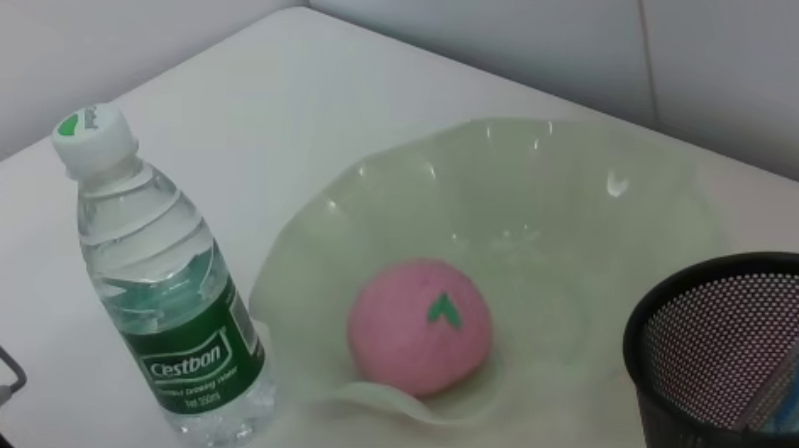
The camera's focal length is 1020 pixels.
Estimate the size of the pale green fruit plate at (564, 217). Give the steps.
True span: about 20.6 cm
Opposite edges: (269, 332), (706, 202)
Span in pixels = sqrt((706 - 269)^2 + (332 - 202)^2) = 456 px
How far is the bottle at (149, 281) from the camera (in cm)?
45.8
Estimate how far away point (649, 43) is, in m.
0.606
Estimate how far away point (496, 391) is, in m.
0.476
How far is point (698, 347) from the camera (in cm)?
36.5
